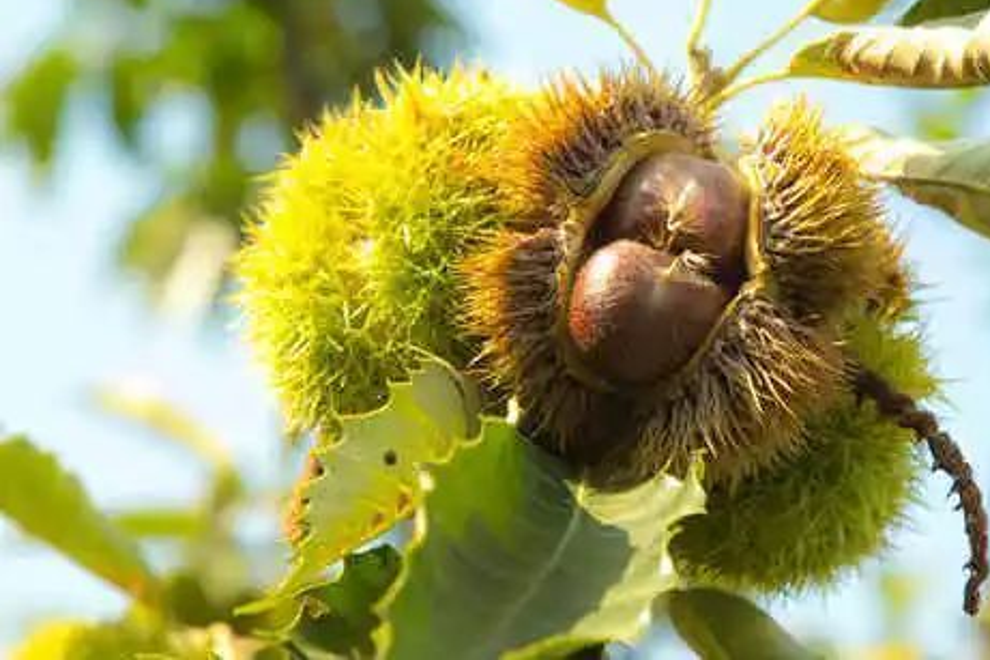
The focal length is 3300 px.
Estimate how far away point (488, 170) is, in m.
0.580
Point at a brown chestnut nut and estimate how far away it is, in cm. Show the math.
Position in the image: (641, 312)
Opposite edges: (568, 323), (729, 302)
Apparent span = √((729 - 568)² + (323 - 302)²) = 162 px
Real span ≈ 2.7 cm
Depth = focal length · real span / apparent span = 3300 · 2.7 / 162 = 55.0 cm
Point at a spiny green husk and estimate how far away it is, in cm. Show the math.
Position in the image: (752, 334)
Opposite edges: (486, 248), (890, 308)
Apparent span = √((890 - 486)² + (308 - 248)²) = 408 px
Real span ≈ 6.9 cm
Depth = focal length · real span / apparent span = 3300 · 6.9 / 408 = 55.8 cm
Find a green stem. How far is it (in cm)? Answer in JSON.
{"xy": [705, 7], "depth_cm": 60.0}
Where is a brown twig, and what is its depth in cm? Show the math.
Position in the image: (945, 465)
Opposite edges: (860, 366), (978, 611)
Apparent span = √((978 - 860)² + (611 - 366)²) = 272 px
Real span ≈ 4.7 cm
Depth = focal length · real span / apparent span = 3300 · 4.7 / 272 = 57.0 cm
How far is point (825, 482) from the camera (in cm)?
58.1
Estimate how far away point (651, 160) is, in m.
0.570
